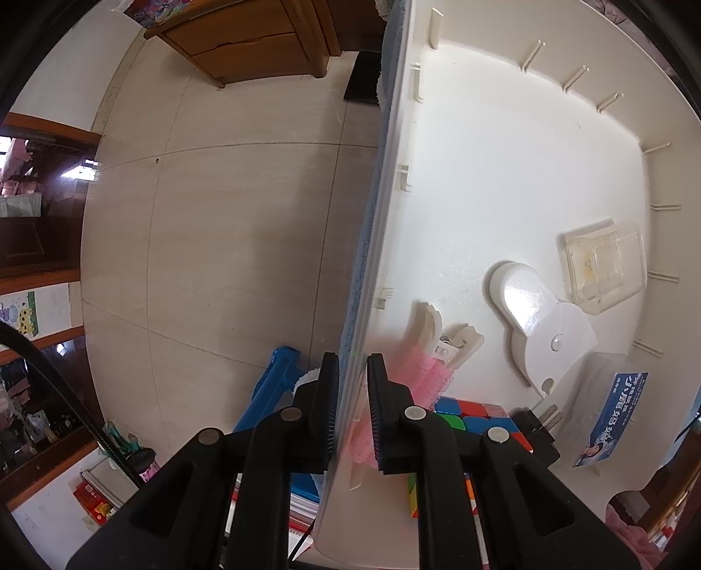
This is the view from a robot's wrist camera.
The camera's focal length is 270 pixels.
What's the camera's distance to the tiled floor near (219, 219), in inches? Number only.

39.9

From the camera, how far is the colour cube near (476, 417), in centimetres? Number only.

16.1

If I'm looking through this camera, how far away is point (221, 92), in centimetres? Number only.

92.5

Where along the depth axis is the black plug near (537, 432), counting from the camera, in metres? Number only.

0.155

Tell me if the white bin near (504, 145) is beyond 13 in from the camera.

no

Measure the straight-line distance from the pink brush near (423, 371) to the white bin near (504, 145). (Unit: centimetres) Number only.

16.7

